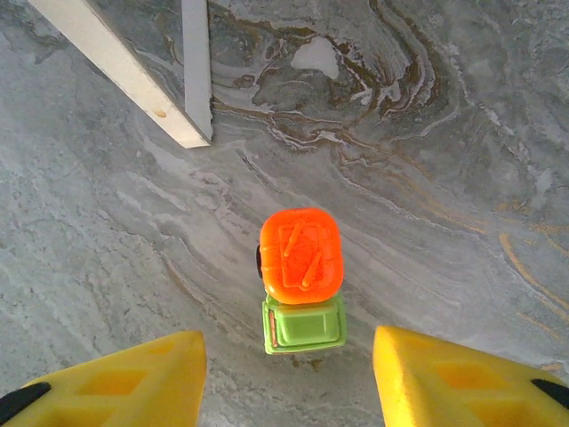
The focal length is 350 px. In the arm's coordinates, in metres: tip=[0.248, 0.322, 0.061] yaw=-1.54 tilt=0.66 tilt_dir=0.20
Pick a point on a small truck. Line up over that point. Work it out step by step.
Small truck: at (301, 280)
Spot straight below the gripper: (294, 338)
Error right in the picture ≈ 0.004 m
Error up in the picture ≈ 0.017 m
Picture right, in the arm's axes = (cos(yaw), sin(yaw)) = (cos(-1.54), sin(-1.54)) = (0.031, -1.000)
Picture up, in the arm's axes = (-sin(yaw), cos(yaw)) = (1.000, 0.031)
Move = error right · picture right + error up · picture up = 0.004 · (0.031, -1.000) + 0.017 · (1.000, 0.031) = (0.017, -0.003) m
Target = tip + move = (0.248, 0.322) + (0.017, -0.003) = (0.265, 0.319) m
Length of the move = √(0.017² + (-0.003)²) = 0.017 m
Lined up before the move (within 0.02 m)? 0.017 < 0.02, so yes
